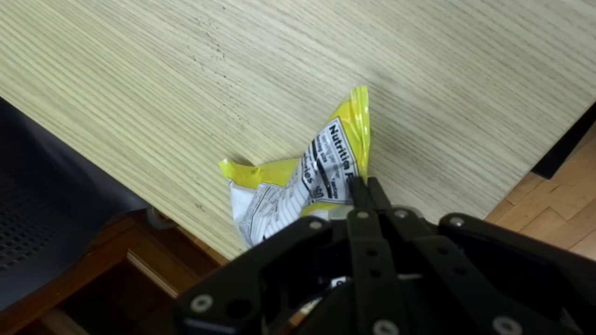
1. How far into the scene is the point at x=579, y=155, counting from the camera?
83.2 cm
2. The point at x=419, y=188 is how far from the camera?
23.3 cm
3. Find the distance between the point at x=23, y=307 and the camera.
58.9 cm
